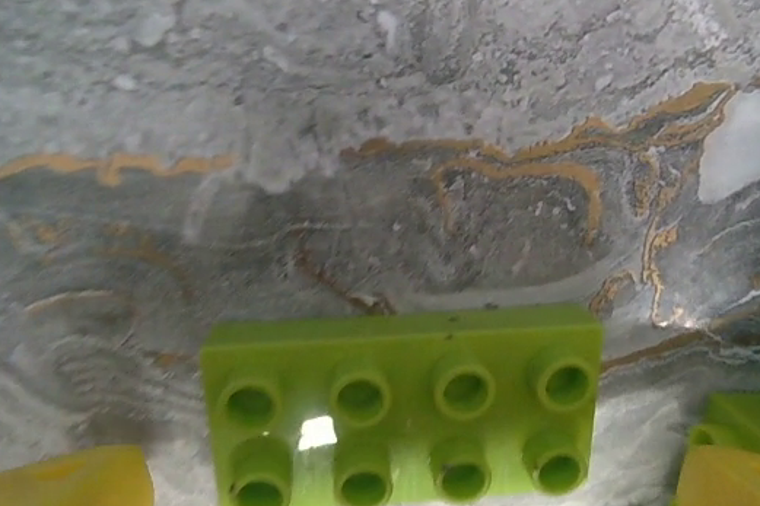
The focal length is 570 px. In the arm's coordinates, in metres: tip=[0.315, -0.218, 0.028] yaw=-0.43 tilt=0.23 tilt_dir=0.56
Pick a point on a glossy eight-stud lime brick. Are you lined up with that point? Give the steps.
Glossy eight-stud lime brick: at (406, 410)
Spot straight below the gripper: (411, 471)
Error right in the picture ≈ -0.001 m
Error up in the picture ≈ 0.012 m
Picture right, in the arm's axes = (cos(yaw), sin(yaw)) = (cos(-0.43), sin(-0.43)) = (0.909, -0.417)
Picture up, in the arm's axes = (-sin(yaw), cos(yaw)) = (0.417, 0.909)
Move = error right × picture right + error up × picture up = -0.001 × (0.909, -0.417) + 0.012 × (0.417, 0.909) = (0.004, 0.011) m
Target = tip + move = (0.315, -0.218) + (0.004, 0.011) = (0.319, -0.207) m
Distance to move = √(0.004² + 0.011²) = 0.012 m
Lined up (within 0.02 m)? 0.012 < 0.02, so yes
